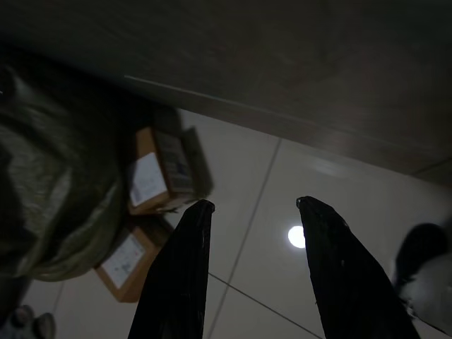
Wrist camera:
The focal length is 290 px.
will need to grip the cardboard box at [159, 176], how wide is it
around 15.1cm
